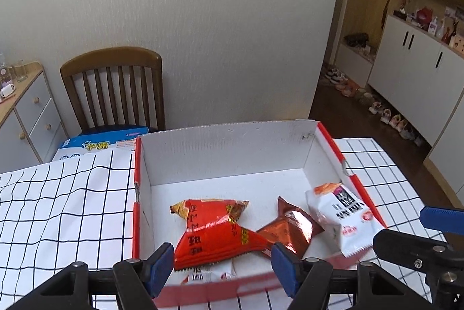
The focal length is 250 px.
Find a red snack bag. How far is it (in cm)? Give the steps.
Position in the image: (213, 237)
Edges: (209, 199), (222, 260)
Apparent size = sqrt((222 - 209)^2 + (260 - 199)^2) = 62 px
Real size ≈ 6.9 cm
Distance from the camera = focal length * real size / apparent size = 250 * 6.9 / 62 = 27.8 cm
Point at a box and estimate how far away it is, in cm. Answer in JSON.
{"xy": [262, 161], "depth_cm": 41.0}
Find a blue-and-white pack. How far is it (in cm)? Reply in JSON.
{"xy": [77, 146], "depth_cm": 90.3}
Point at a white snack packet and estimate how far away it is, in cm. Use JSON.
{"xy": [342, 214], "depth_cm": 25.3}
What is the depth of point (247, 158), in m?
0.396
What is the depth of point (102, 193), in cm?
39.1
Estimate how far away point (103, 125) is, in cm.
103.5
